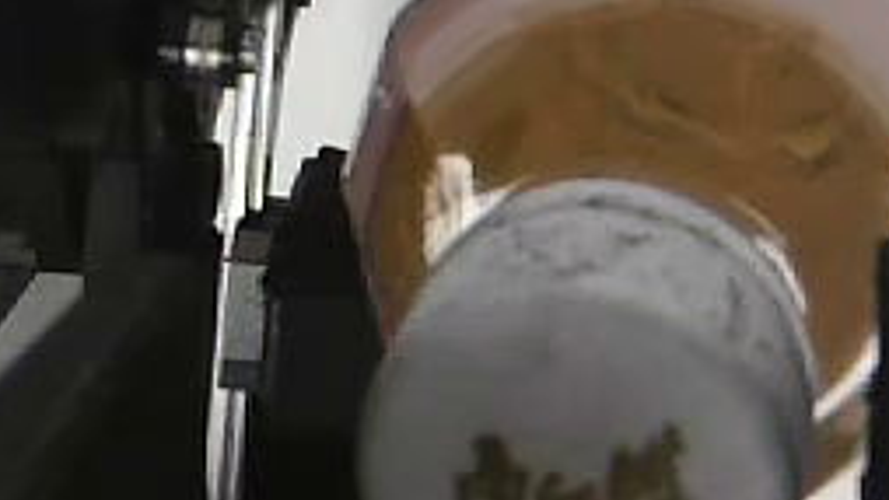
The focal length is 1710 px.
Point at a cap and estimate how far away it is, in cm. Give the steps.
Position in the image: (586, 449)
Edges: (372, 392), (804, 479)
Size in pixels = sqrt((804 - 372)^2 + (479 - 392)^2) = 441 px
True size: about 2.8 cm
Distance from the camera = focal length * true size / size in pixels = 1710 * 2.8 / 441 = 10.9 cm
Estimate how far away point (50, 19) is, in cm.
18.1
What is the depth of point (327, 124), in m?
0.345
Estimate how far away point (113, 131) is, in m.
0.187
